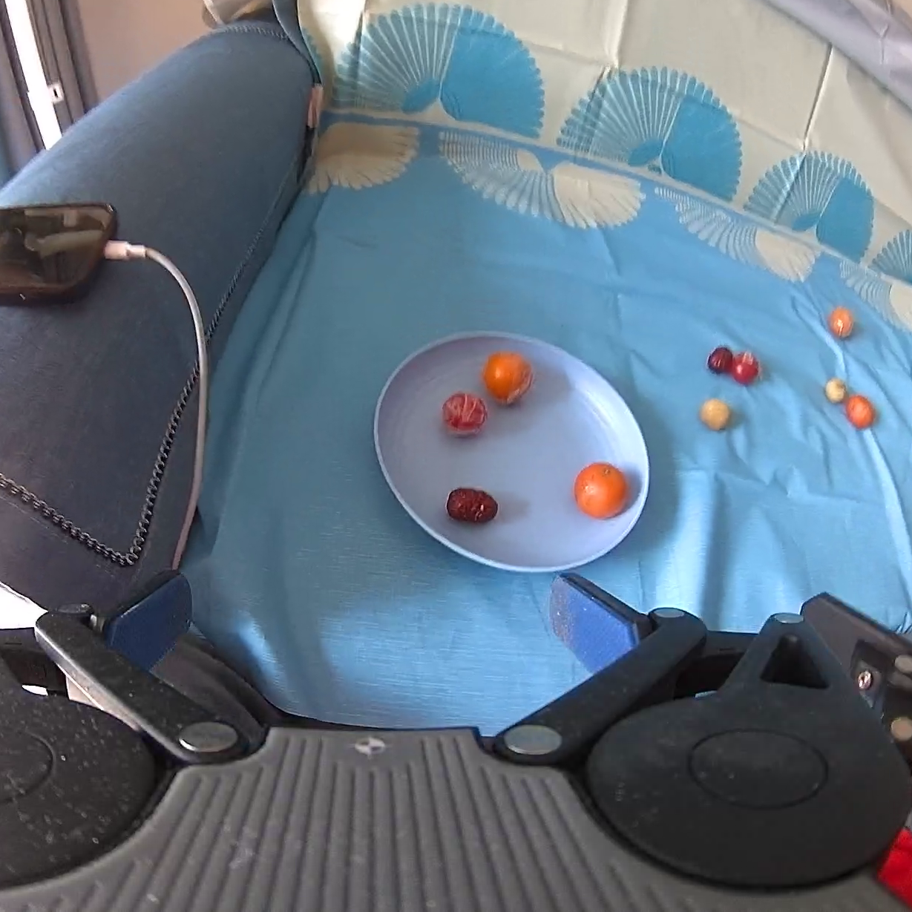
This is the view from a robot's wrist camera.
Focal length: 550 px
In standard pixel coordinates, does the red fruit at [746, 367] have a smaller x-coordinate than the phone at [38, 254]? no
Does moving the red fruit at [746, 367] to the image centre require decreasing its x-coordinate? yes
For the red fruit at [746, 367] and the phone to be equally far from the camera by moving only the red fruit at [746, 367], should the red fruit at [746, 367] go toward the camera or away from the camera? toward the camera
If the dark date were nudged slightly to the left in the image, would the gap between it and the phone in the photo shrink? yes
